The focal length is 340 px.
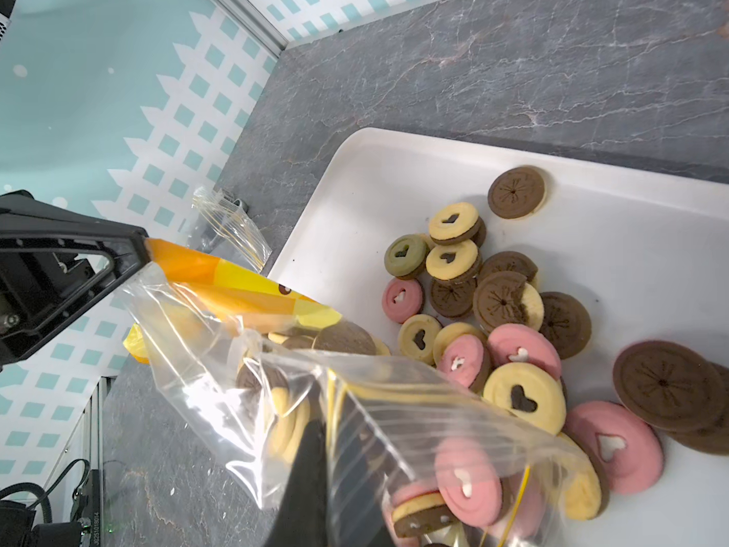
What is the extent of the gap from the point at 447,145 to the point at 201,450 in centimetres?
36.2

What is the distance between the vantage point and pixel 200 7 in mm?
562

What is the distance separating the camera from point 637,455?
0.494 ft

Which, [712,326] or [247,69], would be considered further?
[247,69]

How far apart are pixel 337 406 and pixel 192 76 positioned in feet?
2.28

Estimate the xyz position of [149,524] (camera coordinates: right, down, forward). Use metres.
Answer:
(-0.239, 0.258, 0.369)

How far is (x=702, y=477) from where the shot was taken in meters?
0.14

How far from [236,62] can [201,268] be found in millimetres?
632

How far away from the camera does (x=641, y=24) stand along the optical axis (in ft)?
0.69

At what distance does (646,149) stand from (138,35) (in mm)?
697

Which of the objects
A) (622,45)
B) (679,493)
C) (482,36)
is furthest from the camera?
(482,36)

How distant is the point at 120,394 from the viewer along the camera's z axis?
0.56 meters

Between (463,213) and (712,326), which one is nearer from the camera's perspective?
(712,326)

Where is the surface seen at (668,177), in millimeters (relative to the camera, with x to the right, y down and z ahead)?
(139, -42, 175)

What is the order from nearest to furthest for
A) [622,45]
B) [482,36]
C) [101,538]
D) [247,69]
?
1. [622,45]
2. [482,36]
3. [101,538]
4. [247,69]

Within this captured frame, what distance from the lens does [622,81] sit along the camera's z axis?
20.8 cm

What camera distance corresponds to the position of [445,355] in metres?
0.19

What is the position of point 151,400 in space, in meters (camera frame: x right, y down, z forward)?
(-0.308, 0.169, 0.471)

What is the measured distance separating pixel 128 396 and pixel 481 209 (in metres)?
0.60

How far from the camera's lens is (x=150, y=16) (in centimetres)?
52.1

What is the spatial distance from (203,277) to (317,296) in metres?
0.16

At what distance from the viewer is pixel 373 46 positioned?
0.40 metres

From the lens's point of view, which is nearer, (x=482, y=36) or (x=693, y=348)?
(x=693, y=348)
